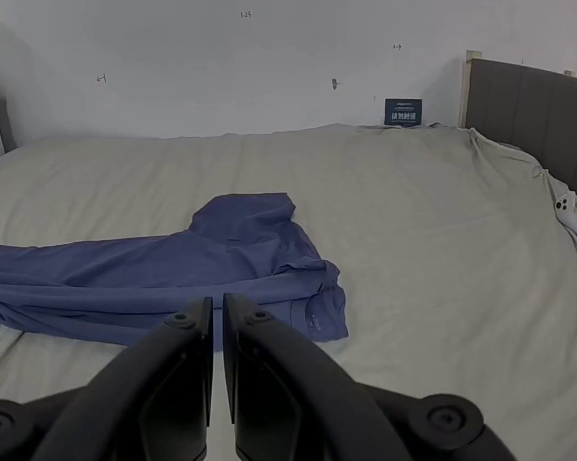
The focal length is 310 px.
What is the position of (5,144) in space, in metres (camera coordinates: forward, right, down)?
(1.105, -1.496, -0.389)

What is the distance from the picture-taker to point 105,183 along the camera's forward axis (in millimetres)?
697

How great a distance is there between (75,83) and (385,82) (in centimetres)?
134.6

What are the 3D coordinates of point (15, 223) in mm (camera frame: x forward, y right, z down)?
(498, -596, 17)

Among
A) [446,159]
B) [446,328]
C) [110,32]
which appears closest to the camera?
[446,328]

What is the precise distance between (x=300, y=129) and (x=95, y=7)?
101.9 centimetres

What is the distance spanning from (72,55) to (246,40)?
782mm

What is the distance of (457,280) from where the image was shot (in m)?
0.45

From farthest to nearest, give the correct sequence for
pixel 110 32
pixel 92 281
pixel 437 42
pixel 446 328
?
pixel 437 42
pixel 110 32
pixel 92 281
pixel 446 328

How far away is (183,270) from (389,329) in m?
0.30

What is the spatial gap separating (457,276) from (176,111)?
1.13 m

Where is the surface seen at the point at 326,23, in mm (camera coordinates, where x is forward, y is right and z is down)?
(987, 183, -767)

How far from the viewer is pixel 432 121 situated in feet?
4.03

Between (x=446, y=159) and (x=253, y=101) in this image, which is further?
(x=253, y=101)

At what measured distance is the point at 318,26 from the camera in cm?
99.2

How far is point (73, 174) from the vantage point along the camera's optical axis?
73.5 cm

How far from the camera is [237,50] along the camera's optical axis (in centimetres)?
101.3

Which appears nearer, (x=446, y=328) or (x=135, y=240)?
(x=446, y=328)

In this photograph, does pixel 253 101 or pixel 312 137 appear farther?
pixel 253 101

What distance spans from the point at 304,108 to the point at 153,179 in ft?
2.30

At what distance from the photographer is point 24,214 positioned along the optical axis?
0.53 m

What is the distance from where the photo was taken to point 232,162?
843mm

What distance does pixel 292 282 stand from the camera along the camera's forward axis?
406mm
